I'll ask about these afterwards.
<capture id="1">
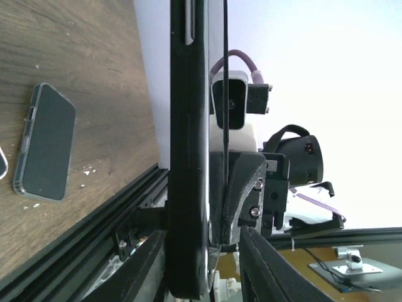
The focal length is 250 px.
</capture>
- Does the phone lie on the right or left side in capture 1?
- left
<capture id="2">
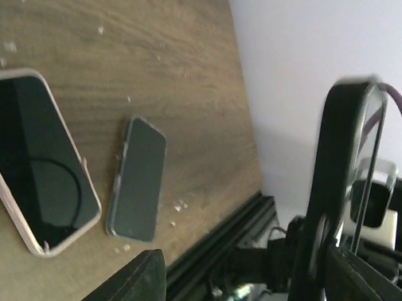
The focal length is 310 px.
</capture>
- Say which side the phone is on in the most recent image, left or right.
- left
